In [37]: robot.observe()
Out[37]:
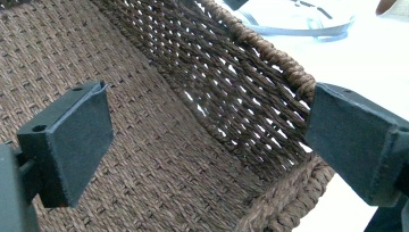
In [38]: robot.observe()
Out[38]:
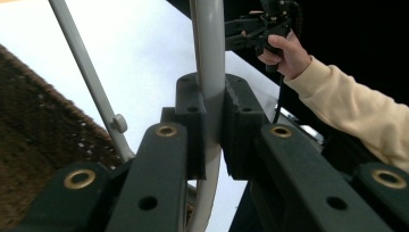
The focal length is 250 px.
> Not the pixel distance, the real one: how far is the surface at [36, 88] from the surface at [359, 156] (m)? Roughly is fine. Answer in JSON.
{"estimate_m": 0.56}
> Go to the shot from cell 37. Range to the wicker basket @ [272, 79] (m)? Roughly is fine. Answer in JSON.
{"estimate_m": 0.16}
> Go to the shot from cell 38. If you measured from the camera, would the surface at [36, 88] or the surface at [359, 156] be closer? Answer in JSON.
{"estimate": "surface at [36, 88]"}
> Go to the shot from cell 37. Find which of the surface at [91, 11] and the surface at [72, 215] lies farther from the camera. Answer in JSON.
{"estimate": "surface at [91, 11]"}
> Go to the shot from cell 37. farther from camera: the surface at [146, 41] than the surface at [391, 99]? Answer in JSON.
{"estimate": false}
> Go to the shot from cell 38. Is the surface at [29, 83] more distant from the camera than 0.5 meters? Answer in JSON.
{"estimate": false}
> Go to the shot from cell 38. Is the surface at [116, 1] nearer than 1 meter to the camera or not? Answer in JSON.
{"estimate": true}
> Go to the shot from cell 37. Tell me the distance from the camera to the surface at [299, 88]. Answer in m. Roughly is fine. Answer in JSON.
{"estimate_m": 0.15}
